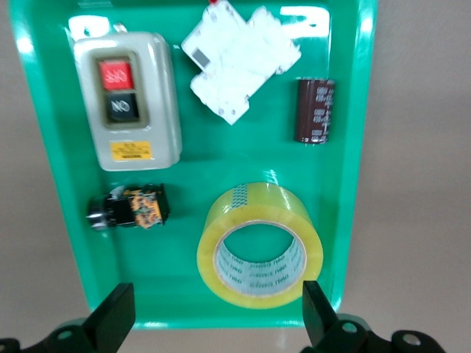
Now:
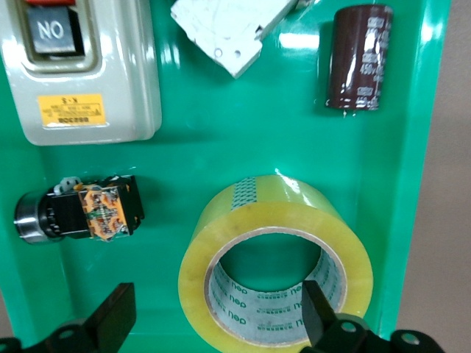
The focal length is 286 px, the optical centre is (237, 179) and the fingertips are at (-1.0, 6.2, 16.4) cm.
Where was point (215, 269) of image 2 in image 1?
[220, 247]
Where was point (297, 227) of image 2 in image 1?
[273, 220]
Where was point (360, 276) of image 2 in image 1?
[314, 251]
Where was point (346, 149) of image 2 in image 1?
[309, 165]
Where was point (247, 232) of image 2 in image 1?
[241, 223]
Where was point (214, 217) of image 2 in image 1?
[220, 213]
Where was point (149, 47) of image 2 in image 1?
[176, 107]
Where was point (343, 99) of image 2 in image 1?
[303, 138]
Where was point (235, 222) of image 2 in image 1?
[233, 217]
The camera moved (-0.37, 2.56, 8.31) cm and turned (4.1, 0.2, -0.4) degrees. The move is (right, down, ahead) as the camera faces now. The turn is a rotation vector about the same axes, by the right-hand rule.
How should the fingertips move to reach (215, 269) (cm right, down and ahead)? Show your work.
Match in image 1: (220, 247)
Lens distortion: small
With the camera's turn undone = (220, 247) rotated by (-4.1, -0.2, 0.4) degrees = (218, 269)
Disparity in x = 218 - 215 = 3 px, too small to triangulate
Estimated depth ~ 19.5 cm
Right of the camera = (x - centre x) * depth / focal length = (215 - 237) * 19.5 / 286 = -1.5 cm
Down from the camera = (y - centre y) * depth / focal length = (269 - 179) * 19.5 / 286 = 6.1 cm
Offset = (right, down, depth) - fingertips = (-1.5, 6.1, 19.5) - (-1.0, 6.2, 16.4) = (-0.5, -0.1, 3.1) cm
Would the fingertips close on that exact spot? no
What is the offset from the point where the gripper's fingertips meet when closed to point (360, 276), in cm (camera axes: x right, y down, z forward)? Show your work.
Match in image 1: (314, 251)
Lens distortion: small
With the camera's turn undone = (314, 251) rotated by (-4.1, -0.2, 0.4) degrees = (314, 274)
Disparity in x = 314 - 360 = -46 px
Pixels from centre = 314 - 237 = 77 px
Depth = (focal length * move right - pixels from centre * move ahead) / disparity = (286 * (-0.37) - 77 * 8.31) / (-46) = (-105.82 - 639.87) / (-46) = -745.69 / (-46) = 16.2 cm
Right of the camera = (x - centre x) * depth / focal length = (360 - 237) * 16.2 / 286 = 7.0 cm
Down from the camera = (y - centre y) * depth / focal length = (276 - 179) * 16.2 / 286 = 5.5 cm
Offset = (right, down, depth) - fingertips = (7.0, 5.5, 16.2) - (-1.0, 6.2, 16.4) = (8.0, -0.7, -0.2) cm
Would the fingertips close on that exact spot? no
